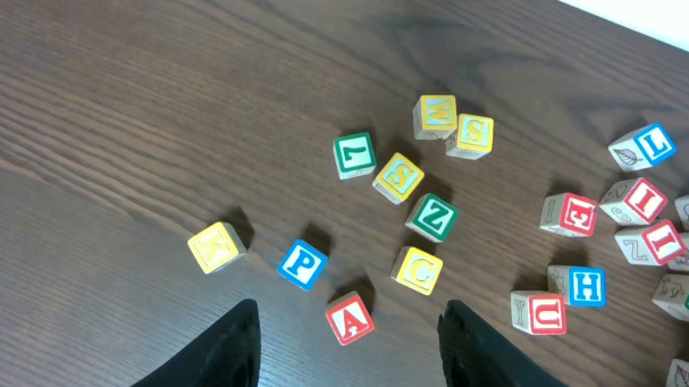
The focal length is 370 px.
### Tell me the distance between the camera and the spot at pixel column 381, row 94. Give it in inches. No need to be exact. Tell me briefly.
Roughly 13 in.

### How much distance lies between the spot at pixel column 381, row 94 and the spot at pixel column 301, row 112, point to point? Give it in inches. No need to be exact. Tell me briefly.
It comes to 3 in.

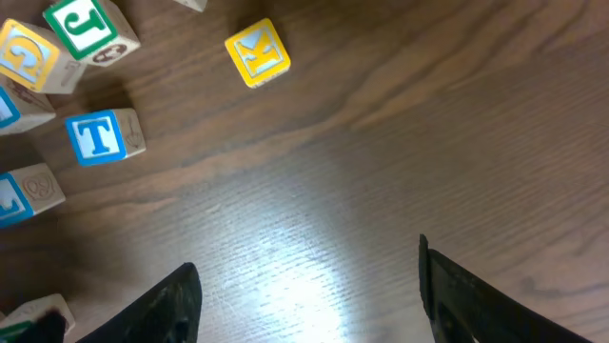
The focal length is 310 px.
### Tell me the distance between the camera and the spot at pixel column 522, row 238. Give it in inches. No need to be exact. Tell me briefly.
Roughly 10 in.

### How much distance lies between the spot at pixel column 118, row 25 and the spot at pixel column 328, row 125, point to point? Give it in inches. No need to be exact. Tell me briefly.
It comes to 6 in.

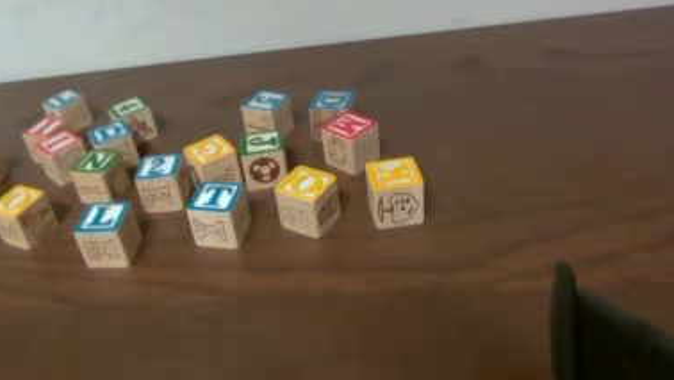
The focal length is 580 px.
### Tell me the distance between the camera and the spot at pixel column 657, row 300. Give it in inches. No need to be exact. Tell me briefly.
Roughly 12 in.

### How much distance lies between the spot at pixel column 450, row 113 and the spot at pixel column 560, row 323, point to point? Give it in inches. No need to be exact. Tell me briefly.
It comes to 15 in.

